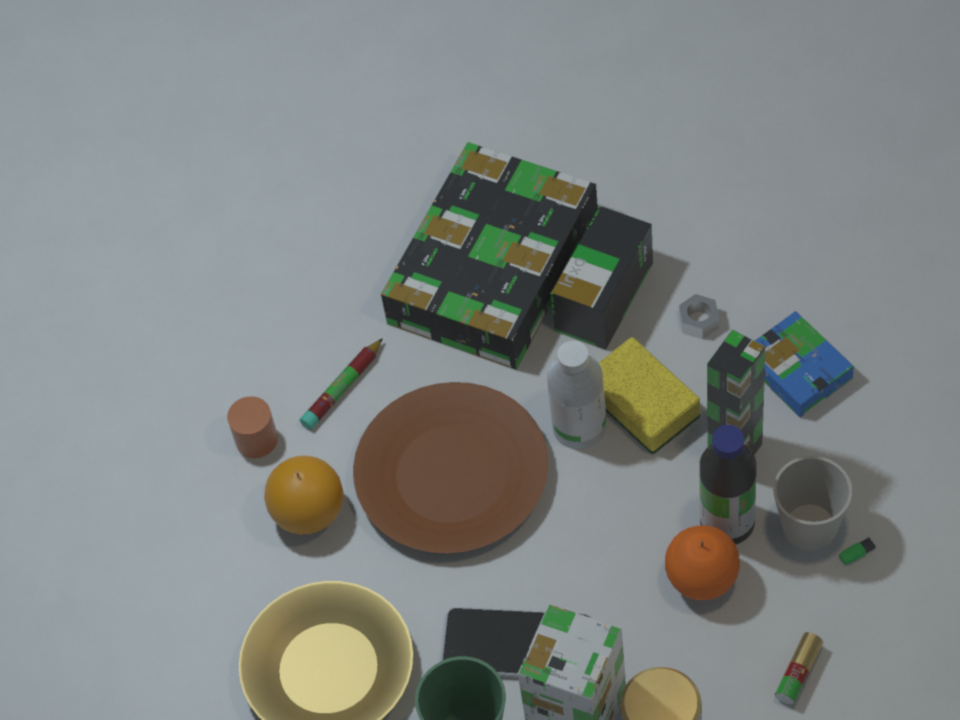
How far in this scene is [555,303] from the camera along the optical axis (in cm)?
250.9

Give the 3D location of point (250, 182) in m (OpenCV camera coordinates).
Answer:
(-0.254, -0.197, 2.695)

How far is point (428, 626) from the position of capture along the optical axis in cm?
238.8

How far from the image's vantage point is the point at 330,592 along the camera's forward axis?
2.396 metres

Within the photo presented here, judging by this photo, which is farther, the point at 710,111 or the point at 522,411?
the point at 710,111

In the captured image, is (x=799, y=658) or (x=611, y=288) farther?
(x=611, y=288)

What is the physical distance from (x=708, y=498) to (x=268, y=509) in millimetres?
438

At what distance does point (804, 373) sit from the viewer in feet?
8.121

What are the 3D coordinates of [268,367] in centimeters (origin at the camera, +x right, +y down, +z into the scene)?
(-22.3, 0.8, 256.3)

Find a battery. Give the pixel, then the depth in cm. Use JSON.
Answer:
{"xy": [799, 668], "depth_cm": 230.9}

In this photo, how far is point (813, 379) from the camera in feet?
8.106

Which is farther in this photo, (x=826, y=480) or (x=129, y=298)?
(x=129, y=298)

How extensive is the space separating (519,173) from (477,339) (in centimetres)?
20.0

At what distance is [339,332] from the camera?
257.9cm

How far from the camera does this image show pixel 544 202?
2.574 metres

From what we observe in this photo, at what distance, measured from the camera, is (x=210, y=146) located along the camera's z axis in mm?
2726

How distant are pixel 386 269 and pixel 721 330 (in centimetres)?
36.7

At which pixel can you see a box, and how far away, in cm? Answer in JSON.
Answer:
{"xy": [802, 364], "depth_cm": 248.1}

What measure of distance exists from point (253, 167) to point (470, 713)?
71.1 centimetres
